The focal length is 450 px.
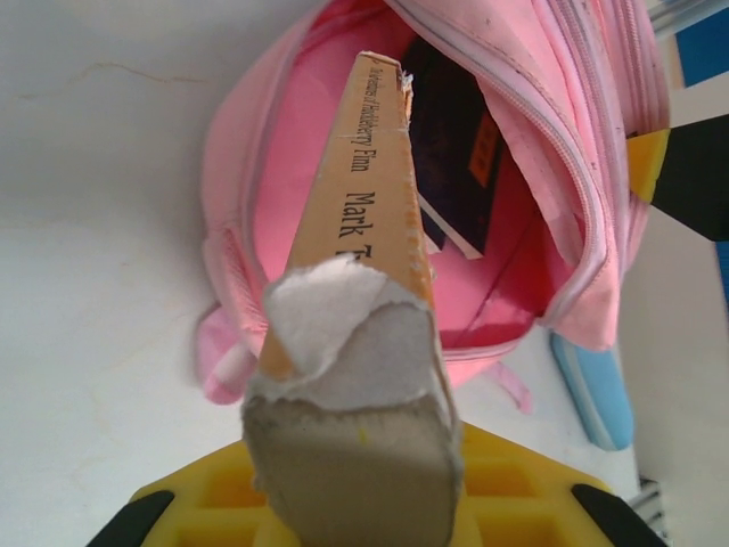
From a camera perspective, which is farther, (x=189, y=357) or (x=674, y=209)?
(x=189, y=357)

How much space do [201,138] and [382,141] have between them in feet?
0.803

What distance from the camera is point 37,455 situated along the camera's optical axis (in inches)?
9.00

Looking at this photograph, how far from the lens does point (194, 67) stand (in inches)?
12.53

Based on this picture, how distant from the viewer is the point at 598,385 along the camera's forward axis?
545 mm

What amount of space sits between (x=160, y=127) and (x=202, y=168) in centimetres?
3.7

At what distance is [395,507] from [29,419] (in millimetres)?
256

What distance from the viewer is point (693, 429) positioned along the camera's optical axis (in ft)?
2.159

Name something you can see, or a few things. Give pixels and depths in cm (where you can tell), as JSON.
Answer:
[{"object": "light blue case", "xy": [592, 388], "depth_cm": 54.2}, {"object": "dark book", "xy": [456, 160]}]

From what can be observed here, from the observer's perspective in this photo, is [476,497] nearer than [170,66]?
Yes

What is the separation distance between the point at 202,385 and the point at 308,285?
0.255 metres

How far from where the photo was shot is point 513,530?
55mm

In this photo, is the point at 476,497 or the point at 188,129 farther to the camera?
the point at 188,129

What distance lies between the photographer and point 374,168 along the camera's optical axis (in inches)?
3.79

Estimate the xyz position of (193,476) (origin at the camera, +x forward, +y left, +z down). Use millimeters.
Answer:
(67, 26, 31)

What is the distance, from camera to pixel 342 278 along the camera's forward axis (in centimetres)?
6.1

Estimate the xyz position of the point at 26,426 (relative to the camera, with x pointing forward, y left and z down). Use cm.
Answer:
(22.8, 17.4, 7.9)

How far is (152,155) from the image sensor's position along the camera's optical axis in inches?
11.43
